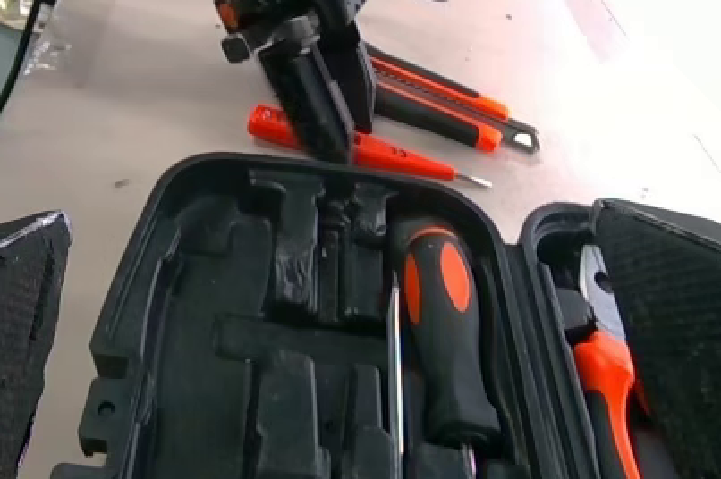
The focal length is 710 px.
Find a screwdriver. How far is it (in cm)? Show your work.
Pixel: (437, 283)
Endpoints: (426, 403), (485, 391)
Apparent size = sqrt((485 - 426)**2 + (403 - 391)**2) = 60 px
True size ~ 2.0 cm
Depth = focal length * true size / apparent size = 710 * 2.0 / 60 = 23.7 cm
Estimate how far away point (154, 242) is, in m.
0.254
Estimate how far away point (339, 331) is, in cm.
25.4
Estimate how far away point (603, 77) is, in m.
0.420
